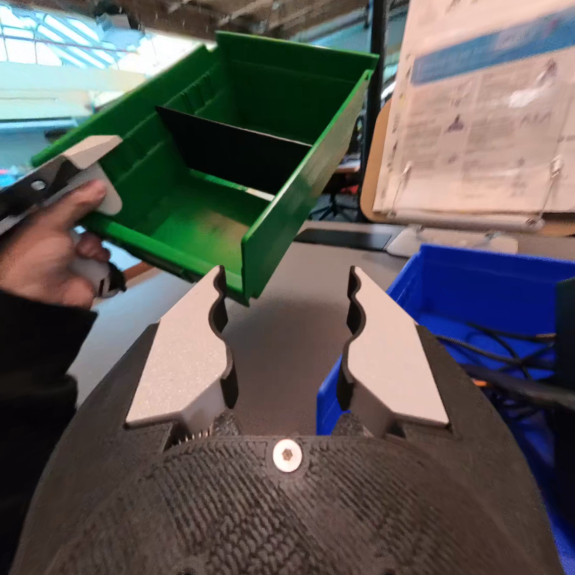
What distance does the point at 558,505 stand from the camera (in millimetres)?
178

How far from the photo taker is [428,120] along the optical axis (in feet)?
1.392

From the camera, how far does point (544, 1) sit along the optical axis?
34.2 centimetres

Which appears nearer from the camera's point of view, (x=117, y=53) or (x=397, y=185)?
(x=397, y=185)

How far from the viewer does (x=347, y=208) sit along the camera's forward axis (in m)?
2.882

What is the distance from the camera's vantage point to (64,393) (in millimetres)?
201

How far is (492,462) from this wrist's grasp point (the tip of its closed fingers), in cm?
12.2

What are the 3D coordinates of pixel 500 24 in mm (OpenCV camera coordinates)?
(324, -401, 368)

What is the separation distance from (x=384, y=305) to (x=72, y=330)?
0.252 m

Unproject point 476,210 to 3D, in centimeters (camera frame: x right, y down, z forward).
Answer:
(30.3, -12.4, 38.7)

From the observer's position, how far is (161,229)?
0.294 metres

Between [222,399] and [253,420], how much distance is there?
0.223 meters

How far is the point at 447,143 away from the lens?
0.410 meters

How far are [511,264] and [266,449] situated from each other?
36.0 cm

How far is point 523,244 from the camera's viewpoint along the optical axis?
0.500m

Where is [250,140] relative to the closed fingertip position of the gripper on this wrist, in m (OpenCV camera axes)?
(-0.038, -0.137, 0.097)

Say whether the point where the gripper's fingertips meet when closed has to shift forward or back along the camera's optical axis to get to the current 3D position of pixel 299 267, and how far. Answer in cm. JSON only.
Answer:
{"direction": "forward", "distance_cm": 39.8}

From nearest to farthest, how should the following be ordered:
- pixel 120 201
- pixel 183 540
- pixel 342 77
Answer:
pixel 183 540 → pixel 120 201 → pixel 342 77

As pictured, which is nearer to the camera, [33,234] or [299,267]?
[33,234]

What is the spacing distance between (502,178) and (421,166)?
0.120 m

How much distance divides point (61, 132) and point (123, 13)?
8.495 ft

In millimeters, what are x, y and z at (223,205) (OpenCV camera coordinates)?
(-83, -106, 312)

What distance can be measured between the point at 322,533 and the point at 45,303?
0.810 feet

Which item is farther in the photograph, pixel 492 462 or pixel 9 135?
pixel 9 135

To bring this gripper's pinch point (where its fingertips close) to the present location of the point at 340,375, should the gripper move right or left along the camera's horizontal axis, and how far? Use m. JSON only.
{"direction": "right", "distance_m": 0.017}

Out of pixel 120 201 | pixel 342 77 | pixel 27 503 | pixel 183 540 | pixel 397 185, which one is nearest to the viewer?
pixel 183 540

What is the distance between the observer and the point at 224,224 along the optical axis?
0.298 meters
